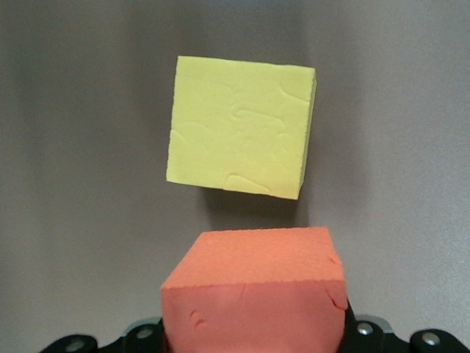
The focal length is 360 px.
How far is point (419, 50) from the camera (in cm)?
19.9
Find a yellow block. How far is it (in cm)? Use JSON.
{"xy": [241, 116], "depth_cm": 16.0}
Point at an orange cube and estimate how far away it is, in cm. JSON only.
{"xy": [253, 301], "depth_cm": 11.0}
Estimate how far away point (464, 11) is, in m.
0.191
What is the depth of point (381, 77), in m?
0.205
